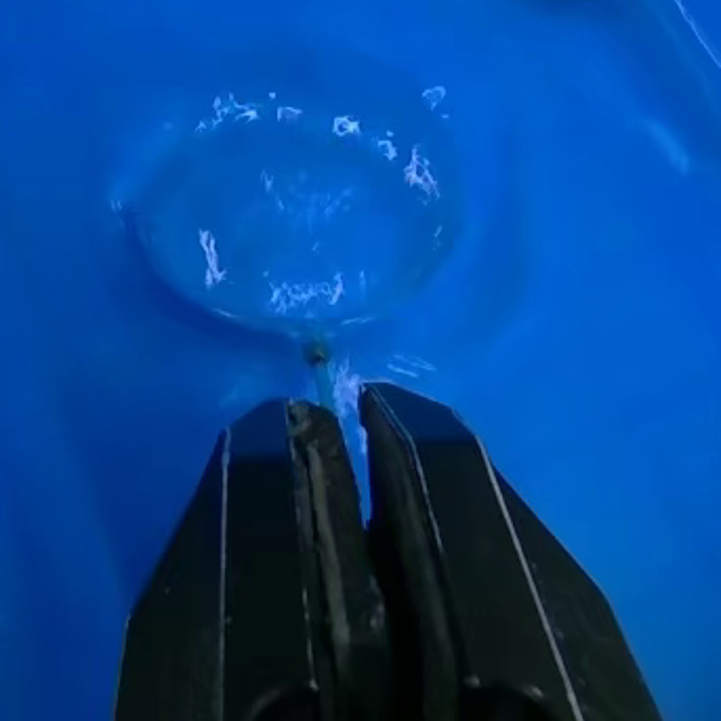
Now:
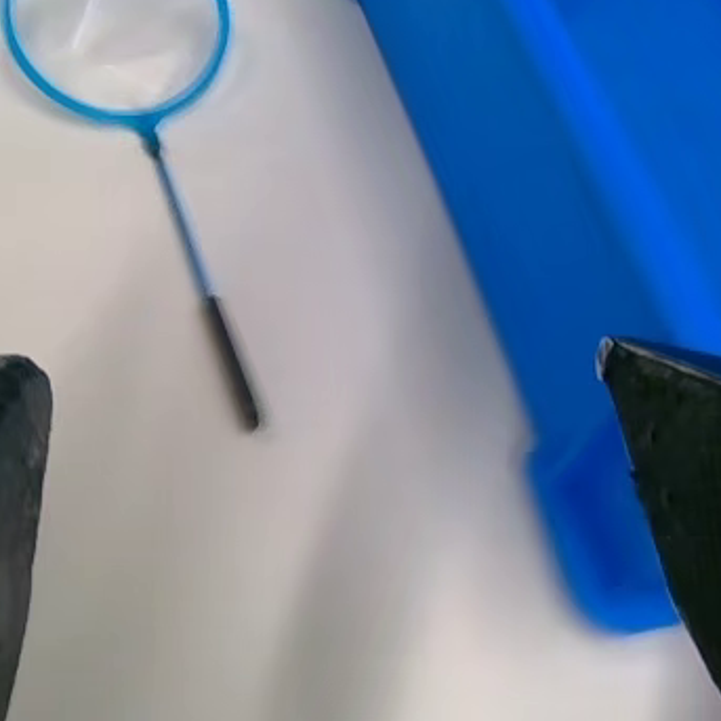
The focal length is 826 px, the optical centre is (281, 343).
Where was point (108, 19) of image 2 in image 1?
out of view
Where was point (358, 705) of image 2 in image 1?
out of view
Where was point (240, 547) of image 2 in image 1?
out of view
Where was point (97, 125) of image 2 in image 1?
out of view
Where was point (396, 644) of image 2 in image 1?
out of view
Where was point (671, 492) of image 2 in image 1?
on the gripper
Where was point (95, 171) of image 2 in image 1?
out of view
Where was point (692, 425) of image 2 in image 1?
on the gripper
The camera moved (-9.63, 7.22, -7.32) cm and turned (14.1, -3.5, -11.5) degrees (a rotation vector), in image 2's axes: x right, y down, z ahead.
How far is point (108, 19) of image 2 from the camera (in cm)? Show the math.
In image 1: out of view, so can't triangulate
Depth ≈ 29.4 cm
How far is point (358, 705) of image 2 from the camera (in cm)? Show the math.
In image 1: out of view, so can't triangulate
Depth ≈ 17.5 cm
